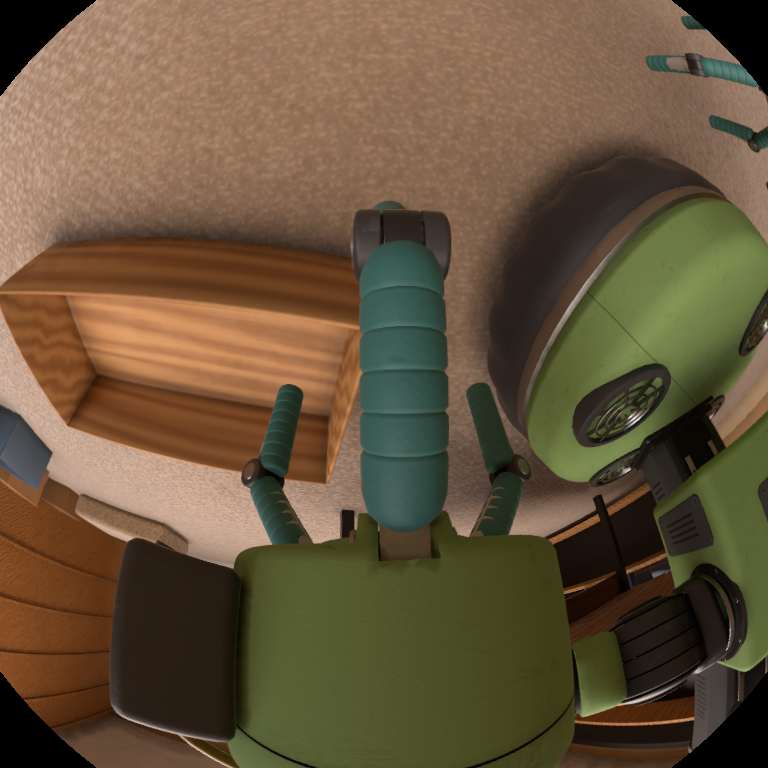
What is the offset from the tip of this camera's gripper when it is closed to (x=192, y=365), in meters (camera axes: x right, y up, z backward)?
(-0.361, 0.018, -0.331)

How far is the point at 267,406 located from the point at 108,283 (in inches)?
15.51

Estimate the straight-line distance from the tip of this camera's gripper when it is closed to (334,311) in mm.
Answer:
141

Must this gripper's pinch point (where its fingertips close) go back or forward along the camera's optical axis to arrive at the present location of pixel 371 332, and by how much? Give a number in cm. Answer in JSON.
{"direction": "back", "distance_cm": 8.9}

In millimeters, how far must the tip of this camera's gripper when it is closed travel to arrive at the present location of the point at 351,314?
140

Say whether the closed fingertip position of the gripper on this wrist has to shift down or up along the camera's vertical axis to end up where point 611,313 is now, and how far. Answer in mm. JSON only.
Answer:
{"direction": "up", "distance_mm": 46}

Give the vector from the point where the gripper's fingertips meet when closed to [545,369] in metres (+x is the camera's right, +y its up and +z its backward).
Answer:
(0.176, -0.001, -0.153)

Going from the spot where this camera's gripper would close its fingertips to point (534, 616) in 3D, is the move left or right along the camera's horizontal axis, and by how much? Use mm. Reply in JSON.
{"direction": "right", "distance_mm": 22}

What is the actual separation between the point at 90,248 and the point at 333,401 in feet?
1.671

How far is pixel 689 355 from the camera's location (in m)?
0.186

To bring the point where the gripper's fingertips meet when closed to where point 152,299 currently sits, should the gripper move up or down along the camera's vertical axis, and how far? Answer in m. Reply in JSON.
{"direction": "up", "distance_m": 0.062}

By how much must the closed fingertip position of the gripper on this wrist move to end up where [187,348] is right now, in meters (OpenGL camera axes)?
(-0.352, 0.046, -0.301)

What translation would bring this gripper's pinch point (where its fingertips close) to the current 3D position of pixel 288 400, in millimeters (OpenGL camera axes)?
(-48, -25, -7)

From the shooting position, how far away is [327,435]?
55.1 centimetres

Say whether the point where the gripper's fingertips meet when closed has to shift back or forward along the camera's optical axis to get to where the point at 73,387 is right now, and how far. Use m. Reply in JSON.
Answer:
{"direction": "forward", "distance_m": 0.227}

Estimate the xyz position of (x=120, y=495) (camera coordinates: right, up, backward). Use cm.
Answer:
(-150.9, -63.8, -107.6)

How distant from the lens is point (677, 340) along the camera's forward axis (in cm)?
17.3

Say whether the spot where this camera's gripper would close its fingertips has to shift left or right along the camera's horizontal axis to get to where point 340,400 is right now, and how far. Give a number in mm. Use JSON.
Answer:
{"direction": "left", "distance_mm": 64}

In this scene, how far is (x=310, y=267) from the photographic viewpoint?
305 mm

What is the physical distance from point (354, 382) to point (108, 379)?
61.9cm
